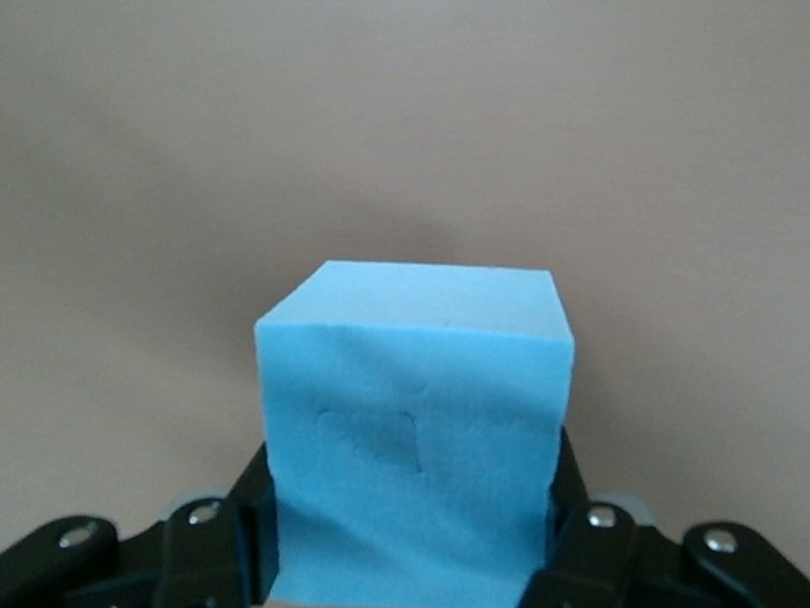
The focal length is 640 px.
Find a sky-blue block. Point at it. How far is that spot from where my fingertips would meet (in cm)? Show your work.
Where the fingertips would meet: at (424, 456), depth ≈ 16.4 cm
Sky-blue block: at (416, 378), depth ≈ 12.1 cm
Ahead = object depth − fingertip depth = 12.1 − 16.4 = -4.3 cm
Right of the fingertips ≈ 0.1 cm
Down from the fingertips ≈ -3.0 cm
Distance = √(ahead² + right² + down²) = √((-4.3)² + 0.1² + (-3.0)²) = 5.2 cm
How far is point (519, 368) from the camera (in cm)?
12.1
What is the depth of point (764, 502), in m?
0.23
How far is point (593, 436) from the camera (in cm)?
22.3
